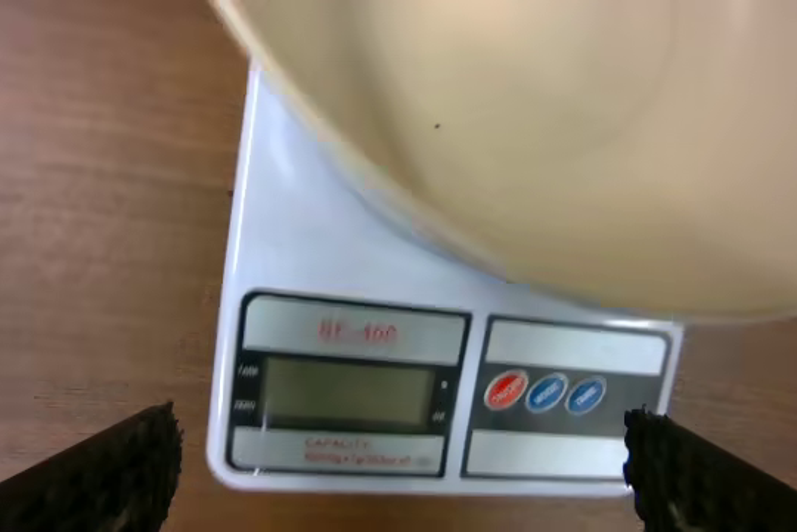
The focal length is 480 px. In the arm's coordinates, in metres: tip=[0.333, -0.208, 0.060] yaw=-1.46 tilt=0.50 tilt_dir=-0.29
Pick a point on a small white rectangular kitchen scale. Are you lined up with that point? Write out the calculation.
Small white rectangular kitchen scale: at (416, 379)
Going straight down, the gripper lands at: (374, 379)
Error right in the picture ≈ 0.013 m
Error up in the picture ≈ 0.000 m
Picture right, in the arm's axes = (cos(yaw), sin(yaw)) = (cos(-1.46), sin(-1.46)) = (0.111, -0.994)
Picture up, in the arm's axes = (-sin(yaw), cos(yaw)) = (0.994, 0.111)
Move = error right × picture right + error up × picture up = 0.013 × (0.111, -0.994) + 0.000 × (0.994, 0.111) = (0.001, -0.013) m
Goal = tip + move = (0.333, -0.208) + (0.001, -0.013) = (0.334, -0.221) m
Length of the move = √(0.001² + (-0.013)²) = 0.013 m
Lined up (within 0.02 m)? 0.013 < 0.02, so yes
